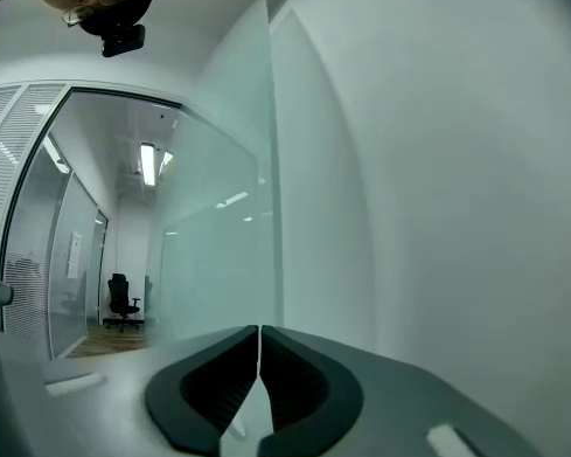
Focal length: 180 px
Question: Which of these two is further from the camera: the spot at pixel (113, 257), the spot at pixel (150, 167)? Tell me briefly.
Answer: The spot at pixel (113, 257) is farther.

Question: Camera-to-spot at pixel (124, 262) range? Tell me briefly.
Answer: Roughly 2.54 m from the viewpoint.

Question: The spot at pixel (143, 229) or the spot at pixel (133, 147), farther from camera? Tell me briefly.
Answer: Probably the spot at pixel (143, 229).

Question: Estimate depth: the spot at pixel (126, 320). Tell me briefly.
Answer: Roughly 2.19 m.

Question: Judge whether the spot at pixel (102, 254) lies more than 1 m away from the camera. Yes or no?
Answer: yes

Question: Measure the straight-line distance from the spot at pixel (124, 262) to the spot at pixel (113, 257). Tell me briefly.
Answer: approx 0.23 m

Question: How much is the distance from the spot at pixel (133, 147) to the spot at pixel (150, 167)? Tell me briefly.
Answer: Roughly 0.76 m.

